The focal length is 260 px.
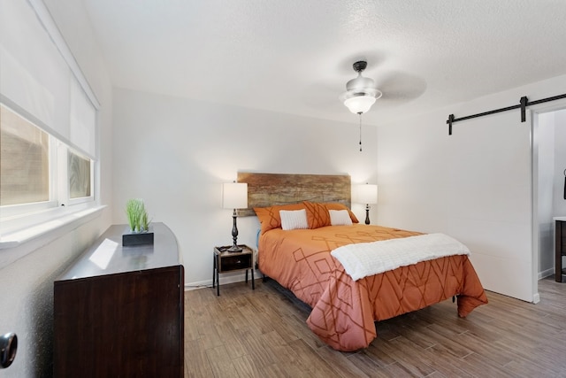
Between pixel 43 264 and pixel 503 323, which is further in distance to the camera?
pixel 503 323

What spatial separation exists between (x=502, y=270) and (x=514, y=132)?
5.33ft

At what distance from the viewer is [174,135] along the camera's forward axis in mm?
3275

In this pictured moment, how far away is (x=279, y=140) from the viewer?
13.0 ft

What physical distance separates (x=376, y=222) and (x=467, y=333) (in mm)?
2596

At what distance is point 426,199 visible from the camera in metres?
4.00

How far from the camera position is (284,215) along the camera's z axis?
3490 millimetres

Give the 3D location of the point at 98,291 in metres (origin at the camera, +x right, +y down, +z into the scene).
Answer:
(-0.67, 0.37, 0.97)

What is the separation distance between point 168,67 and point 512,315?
4145 mm

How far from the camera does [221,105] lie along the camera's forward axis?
3537 mm

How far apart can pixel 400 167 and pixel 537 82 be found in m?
1.92

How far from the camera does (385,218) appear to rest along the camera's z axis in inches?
185

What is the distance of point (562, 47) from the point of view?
7.10ft

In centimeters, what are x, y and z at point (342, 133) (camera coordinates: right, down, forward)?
(101, -95, 450)

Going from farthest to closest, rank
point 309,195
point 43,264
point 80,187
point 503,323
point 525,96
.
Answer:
point 309,195 > point 525,96 > point 503,323 > point 80,187 > point 43,264

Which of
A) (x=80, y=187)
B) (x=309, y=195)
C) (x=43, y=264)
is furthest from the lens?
(x=309, y=195)

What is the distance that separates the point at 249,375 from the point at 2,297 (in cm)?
154

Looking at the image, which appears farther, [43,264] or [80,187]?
[80,187]

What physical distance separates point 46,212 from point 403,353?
8.05 feet

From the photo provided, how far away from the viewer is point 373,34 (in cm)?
195

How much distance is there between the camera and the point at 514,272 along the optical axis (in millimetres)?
3061

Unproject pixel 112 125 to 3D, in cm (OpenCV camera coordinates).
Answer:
(-190, -71, 296)

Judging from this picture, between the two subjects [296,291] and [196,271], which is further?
[196,271]
